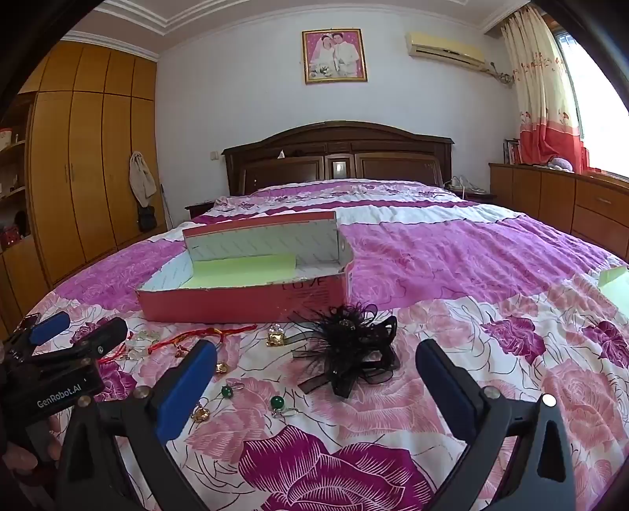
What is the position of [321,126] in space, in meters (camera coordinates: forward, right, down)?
(1.758, 0.057, -1.234)

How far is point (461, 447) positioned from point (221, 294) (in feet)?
0.797

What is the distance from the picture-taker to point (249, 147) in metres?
1.878

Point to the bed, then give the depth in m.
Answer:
[452, 252], 0.385 m

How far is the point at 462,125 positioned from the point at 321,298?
2379mm

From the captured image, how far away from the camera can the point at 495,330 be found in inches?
7.58

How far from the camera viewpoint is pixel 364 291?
0.961 feet

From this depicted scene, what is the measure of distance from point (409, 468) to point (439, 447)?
2.2 centimetres

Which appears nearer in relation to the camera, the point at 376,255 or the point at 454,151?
the point at 376,255

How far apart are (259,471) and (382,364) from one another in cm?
11.6

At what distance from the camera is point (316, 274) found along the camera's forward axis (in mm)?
351

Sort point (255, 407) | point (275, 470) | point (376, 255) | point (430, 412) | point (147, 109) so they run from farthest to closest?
point (147, 109), point (376, 255), point (255, 407), point (430, 412), point (275, 470)

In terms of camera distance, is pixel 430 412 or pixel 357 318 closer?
pixel 430 412

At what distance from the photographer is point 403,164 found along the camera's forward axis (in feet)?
5.747

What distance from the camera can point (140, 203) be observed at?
1.795m

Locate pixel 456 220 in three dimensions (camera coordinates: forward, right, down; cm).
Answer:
(60.4, 41.0, -15.4)

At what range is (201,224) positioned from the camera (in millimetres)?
917

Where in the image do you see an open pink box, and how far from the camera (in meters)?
(236, 301), 0.238 meters

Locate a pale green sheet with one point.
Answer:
(615, 283)

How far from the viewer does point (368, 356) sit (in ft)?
0.561
